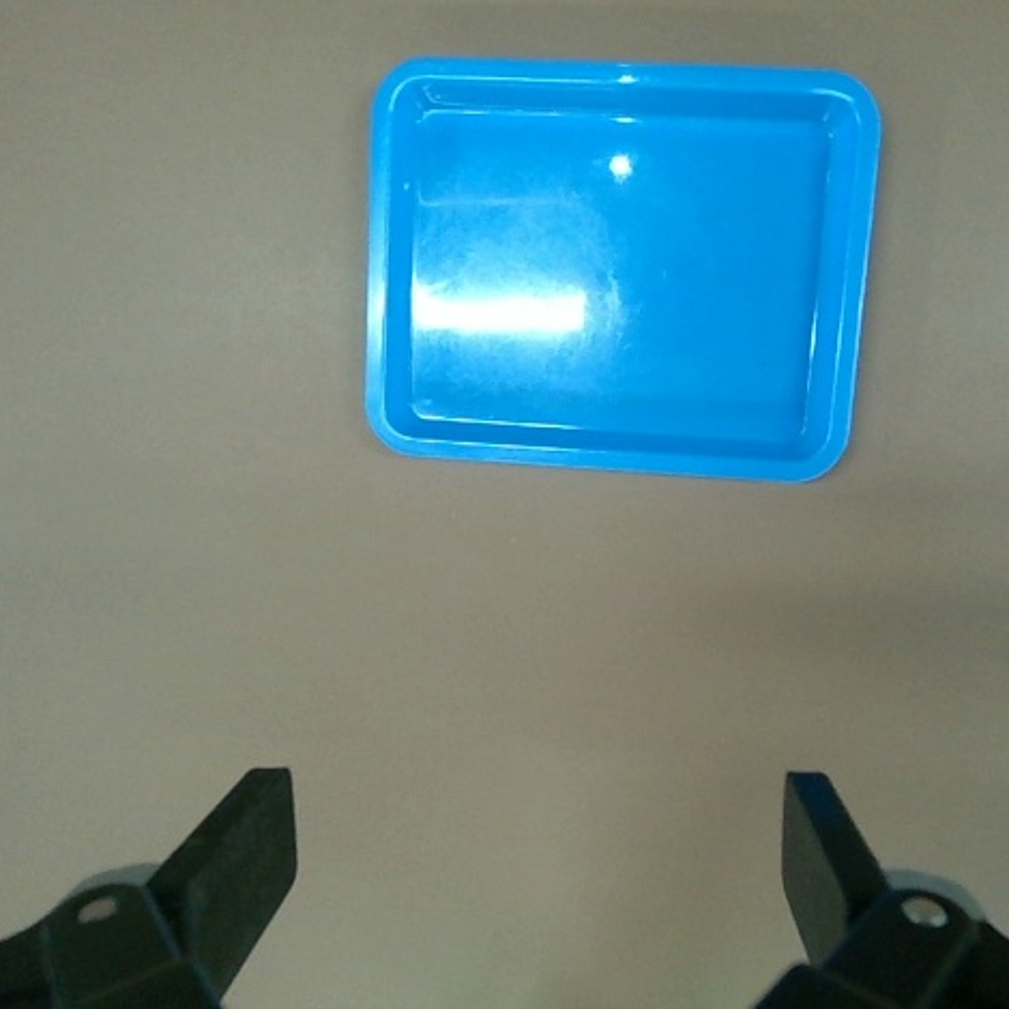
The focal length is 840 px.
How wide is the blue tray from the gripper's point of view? Somewhere near 33 cm.
